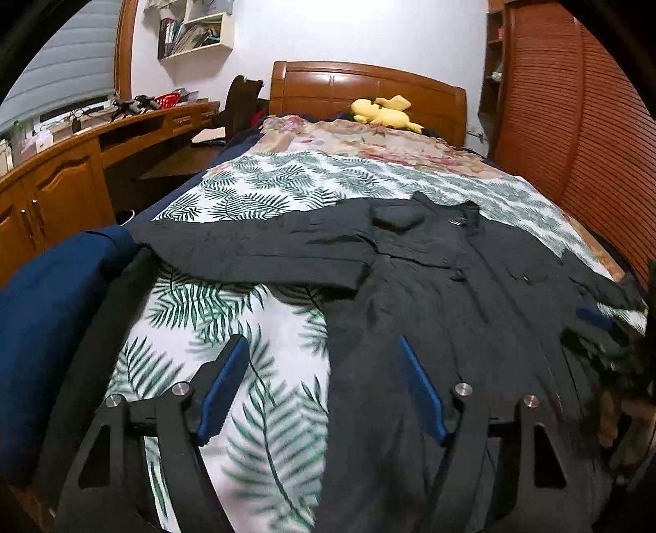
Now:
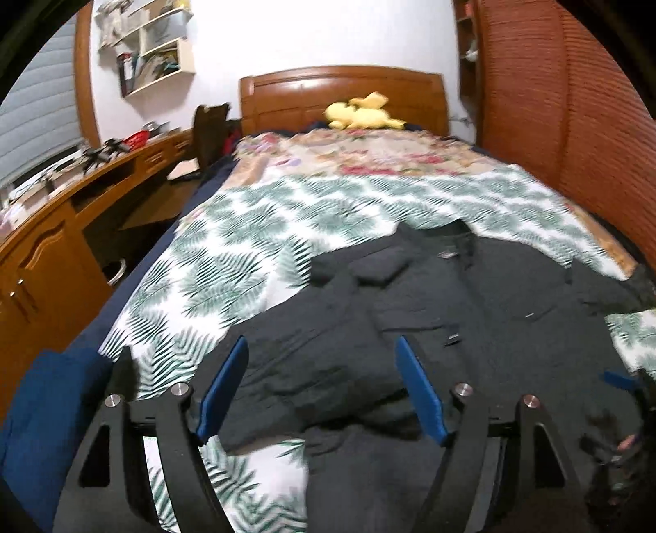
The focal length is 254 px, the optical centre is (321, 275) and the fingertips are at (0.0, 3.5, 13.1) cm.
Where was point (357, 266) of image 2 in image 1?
[377, 212]
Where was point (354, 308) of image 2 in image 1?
[372, 238]
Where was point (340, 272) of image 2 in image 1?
[362, 212]
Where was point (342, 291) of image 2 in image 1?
[362, 225]
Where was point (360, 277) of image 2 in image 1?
[379, 219]
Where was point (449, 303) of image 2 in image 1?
[456, 253]
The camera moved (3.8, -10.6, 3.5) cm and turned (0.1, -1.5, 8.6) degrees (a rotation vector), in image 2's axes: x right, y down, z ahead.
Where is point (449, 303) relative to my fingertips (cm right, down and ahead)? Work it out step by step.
In image 1: (456, 253)
Lens distortion: too large to triangulate
Estimated depth ≈ 31.3 cm
Right of the camera ≈ 17.5 cm
Down from the camera ≈ 3.9 cm
Offset = (right, down, depth) - fingertips = (17.5, 3.9, 31.3) - (0.0, 3.5, 13.1) = (17.5, 0.4, 18.2) cm
Would the fingertips close on that exact spot? no
